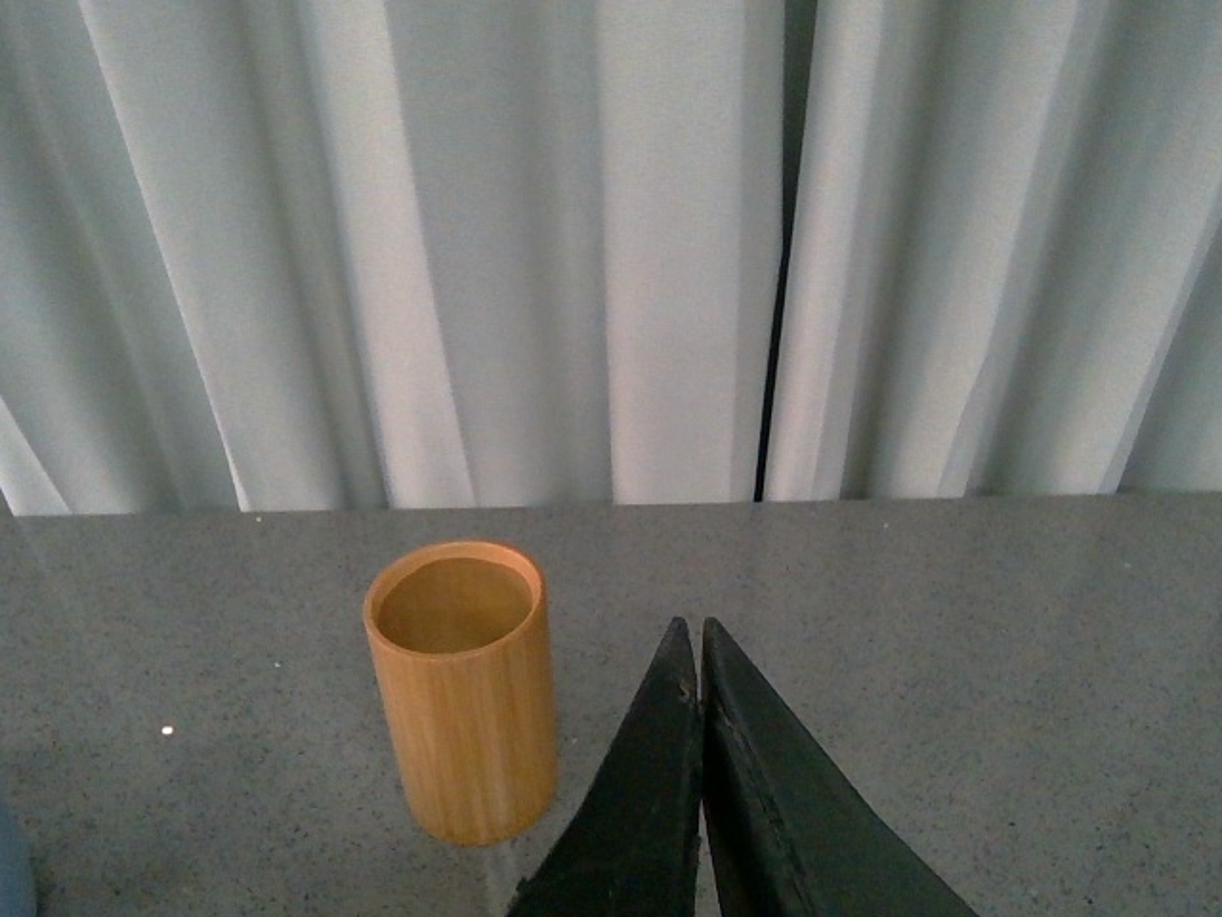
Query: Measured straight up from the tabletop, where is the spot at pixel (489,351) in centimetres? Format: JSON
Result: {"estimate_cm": 13.9}
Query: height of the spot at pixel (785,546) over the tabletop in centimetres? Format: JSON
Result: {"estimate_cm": 0.0}
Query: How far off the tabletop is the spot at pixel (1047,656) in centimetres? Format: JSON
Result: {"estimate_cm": 0.0}
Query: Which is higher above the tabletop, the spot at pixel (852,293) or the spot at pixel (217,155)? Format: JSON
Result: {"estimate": "spot at pixel (217,155)"}
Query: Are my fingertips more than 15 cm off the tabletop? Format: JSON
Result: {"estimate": true}
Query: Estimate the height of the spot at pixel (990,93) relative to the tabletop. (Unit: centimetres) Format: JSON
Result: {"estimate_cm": 31.4}
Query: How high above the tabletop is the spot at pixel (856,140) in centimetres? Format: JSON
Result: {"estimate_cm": 28.7}
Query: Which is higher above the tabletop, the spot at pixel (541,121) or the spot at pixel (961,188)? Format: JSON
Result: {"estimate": "spot at pixel (541,121)"}
